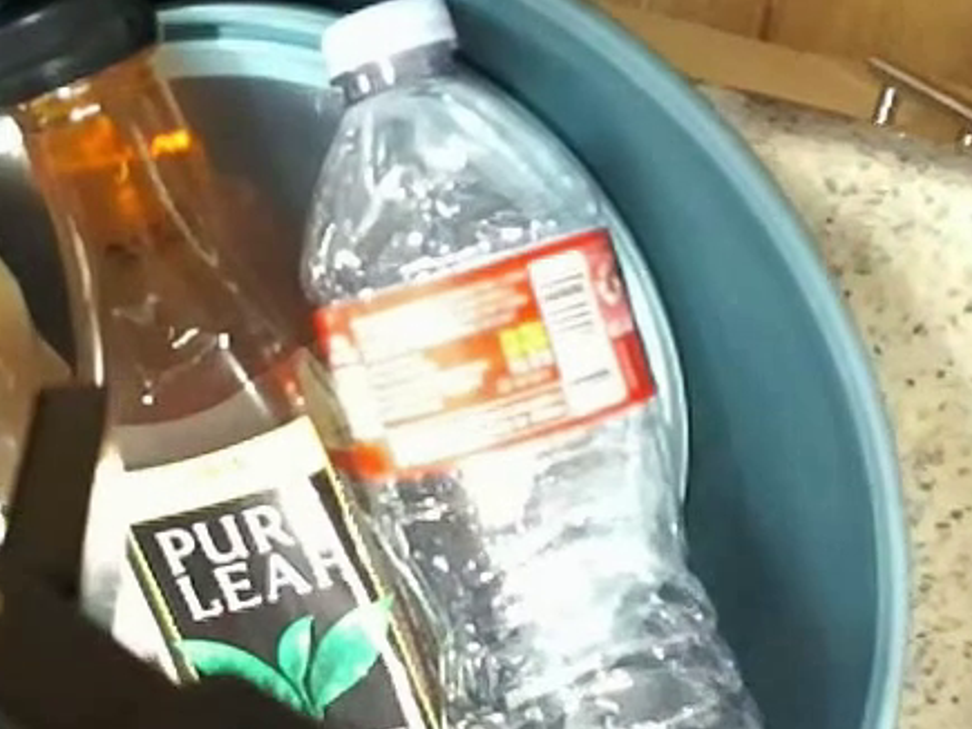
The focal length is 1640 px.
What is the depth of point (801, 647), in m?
0.345
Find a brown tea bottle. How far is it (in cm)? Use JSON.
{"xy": [260, 569], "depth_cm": 36.1}
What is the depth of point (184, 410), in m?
0.354
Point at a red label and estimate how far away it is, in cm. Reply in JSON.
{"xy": [488, 356], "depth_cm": 31.6}
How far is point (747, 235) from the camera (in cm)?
32.2
